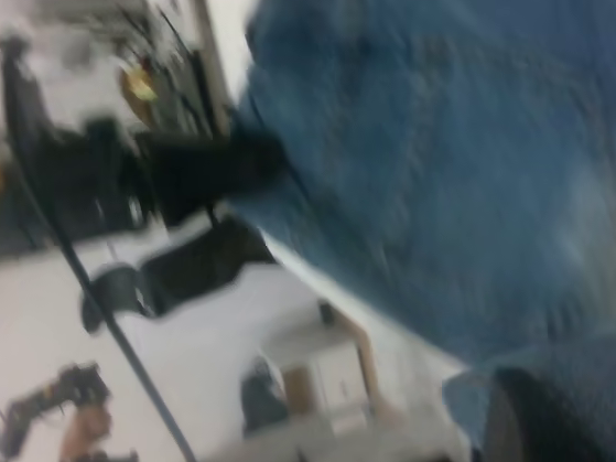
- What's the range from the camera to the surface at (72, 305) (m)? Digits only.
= 3.286
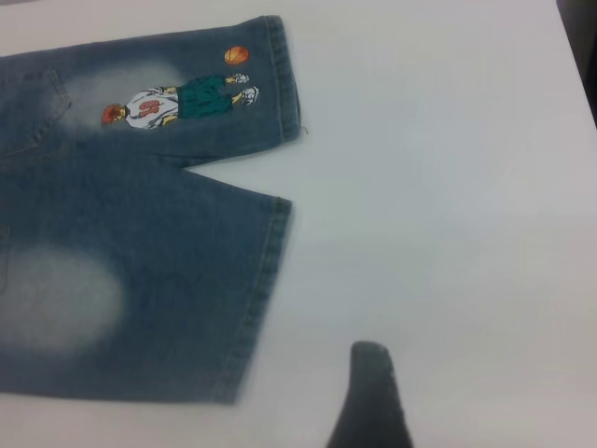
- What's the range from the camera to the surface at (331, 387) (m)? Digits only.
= 0.428
